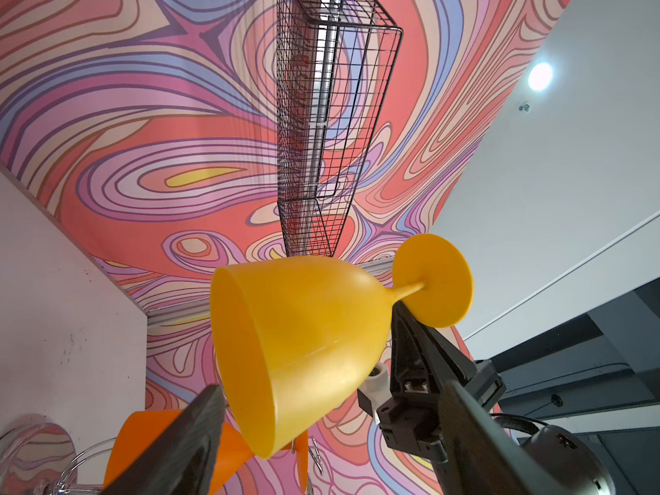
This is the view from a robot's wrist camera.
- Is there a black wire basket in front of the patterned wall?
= Yes, there is.
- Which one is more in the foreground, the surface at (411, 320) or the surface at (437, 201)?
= surface at (411, 320)
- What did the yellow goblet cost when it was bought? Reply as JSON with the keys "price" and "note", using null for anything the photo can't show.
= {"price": null, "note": "The photo can't show what the goblet cost."}
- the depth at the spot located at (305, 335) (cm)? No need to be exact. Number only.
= 12
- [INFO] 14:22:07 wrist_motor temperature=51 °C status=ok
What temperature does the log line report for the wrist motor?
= The log reports a wrist motor temperature of 51 °C.
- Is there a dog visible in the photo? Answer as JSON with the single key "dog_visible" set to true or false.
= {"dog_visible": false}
